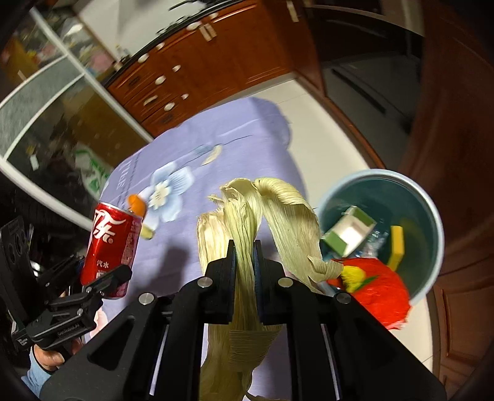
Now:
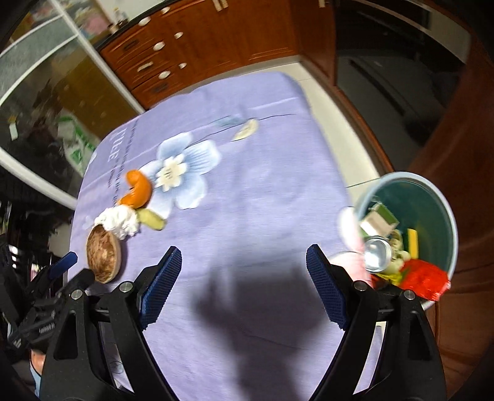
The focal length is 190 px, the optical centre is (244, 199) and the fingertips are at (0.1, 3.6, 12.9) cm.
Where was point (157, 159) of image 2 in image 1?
[151, 185]
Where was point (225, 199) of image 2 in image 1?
[193, 212]
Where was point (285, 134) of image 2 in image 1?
[243, 153]
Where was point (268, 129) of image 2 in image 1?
[229, 152]
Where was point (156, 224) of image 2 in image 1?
[147, 235]
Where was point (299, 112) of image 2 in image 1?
[258, 132]
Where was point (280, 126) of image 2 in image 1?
[239, 147]
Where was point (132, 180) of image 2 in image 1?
[130, 202]
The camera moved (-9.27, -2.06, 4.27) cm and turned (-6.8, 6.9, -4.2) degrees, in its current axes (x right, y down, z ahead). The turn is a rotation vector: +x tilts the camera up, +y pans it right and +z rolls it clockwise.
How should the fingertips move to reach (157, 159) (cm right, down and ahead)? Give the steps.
Same point in image 1: (151, 185)
Lens distortion: too large to triangulate
Estimated depth ≈ 31.3 cm
Right of the camera ≈ -15.6 cm
Down from the camera ≈ -7.2 cm
Offset = (right, down, depth) − fingertips = (-15.6, -7.2, 31.3) − (0.1, 3.6, 12.9) = (-15.7, -10.8, 18.4) cm
If I closed now, would that point be between the fingertips? no
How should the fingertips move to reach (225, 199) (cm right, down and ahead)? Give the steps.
Same point in image 1: (193, 212)
Lens distortion: small
Corrected for the turn = (193, 212) rotated by (6.8, -6.9, 4.2) degrees = (167, 185)
Parallax in x = 167 − 225 = -58 px
Pixels from centre = 167 − 244 = -77 px
Depth = (focal length × move right − pixels from centre × move ahead) ÷ parallax = (190 × (-9.27) − (-77) × 4.27) ÷ (-58) = (-1761.3 − (-328.79)) ÷ (-58) = -1432.51 ÷ (-58) = 24.7 cm
Right of the camera = (x − centre x) × depth ÷ focal length = (225 − 244) × 24.7 ÷ 190 = -2.5 cm
Down from the camera = (y − centre y) × depth ÷ focal length = (199 − 199) × 24.7 ÷ 190 = 0.0 cm
Offset = (right, down, depth) − fingertips = (-2.5, 0.0, 24.7) − (0.1, 3.6, 12.9) = (-2.6, -3.6, 11.8) cm
If I closed now, would that point be between the fingertips? no
